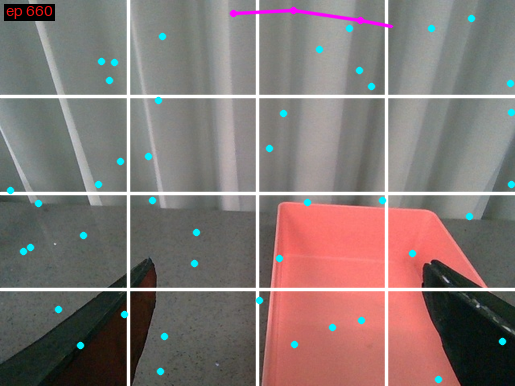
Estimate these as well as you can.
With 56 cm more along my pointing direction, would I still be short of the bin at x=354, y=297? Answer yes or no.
no

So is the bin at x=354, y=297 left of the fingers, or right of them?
right

